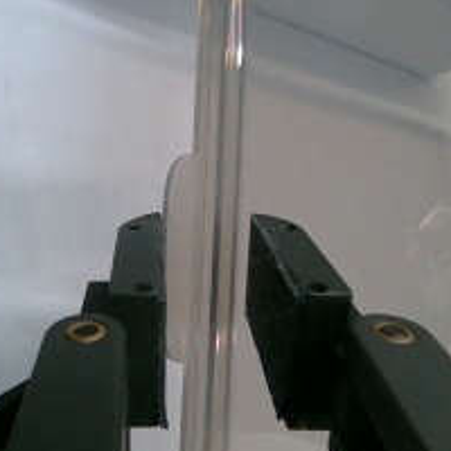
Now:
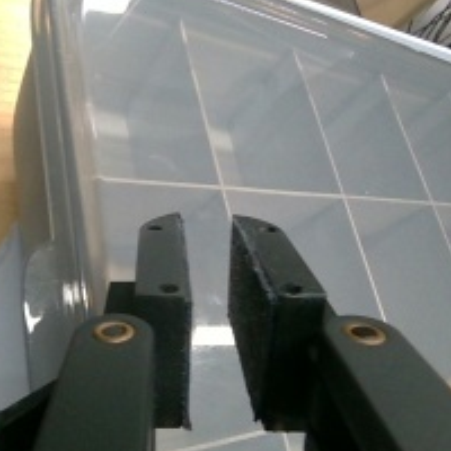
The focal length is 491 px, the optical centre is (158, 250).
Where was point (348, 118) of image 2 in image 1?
out of view
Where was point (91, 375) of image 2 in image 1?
on the gripper
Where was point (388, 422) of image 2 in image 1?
on the gripper
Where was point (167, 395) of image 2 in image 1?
on the gripper
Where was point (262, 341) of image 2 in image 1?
on the gripper
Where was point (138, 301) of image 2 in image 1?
on the gripper
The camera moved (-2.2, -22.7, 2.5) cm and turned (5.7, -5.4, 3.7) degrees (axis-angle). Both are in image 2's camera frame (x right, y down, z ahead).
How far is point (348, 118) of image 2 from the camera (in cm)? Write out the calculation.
Same point in image 1: out of view, so can't triangulate
Depth by eye ≈ 24.4 cm
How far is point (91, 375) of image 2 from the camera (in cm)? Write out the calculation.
Same point in image 1: it moves with the camera, so can't triangulate
Depth by eye ≈ 6.5 cm
